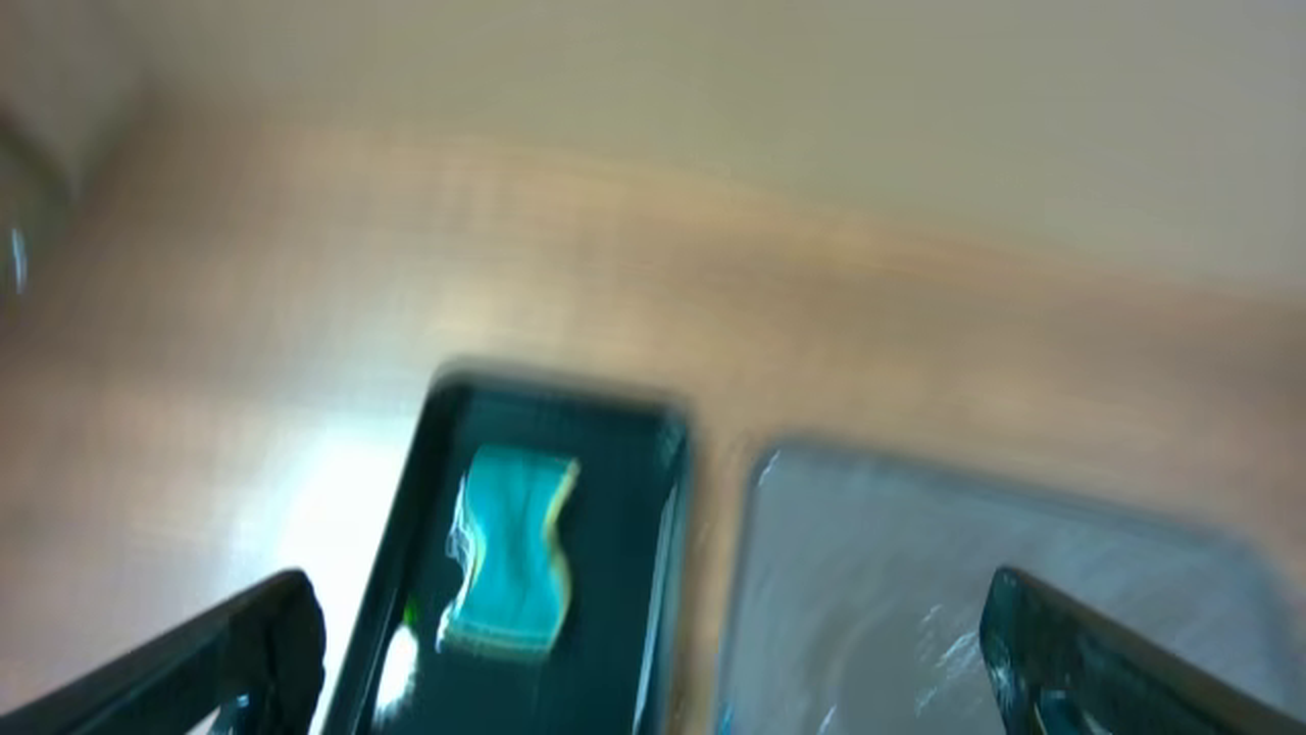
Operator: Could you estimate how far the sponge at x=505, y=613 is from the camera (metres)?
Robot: 0.409 m.
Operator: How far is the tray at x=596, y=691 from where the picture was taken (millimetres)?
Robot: 411 mm.
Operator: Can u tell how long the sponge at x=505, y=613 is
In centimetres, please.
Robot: 12.9 cm.
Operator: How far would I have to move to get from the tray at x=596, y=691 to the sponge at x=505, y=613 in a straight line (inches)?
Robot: 3.0 in.
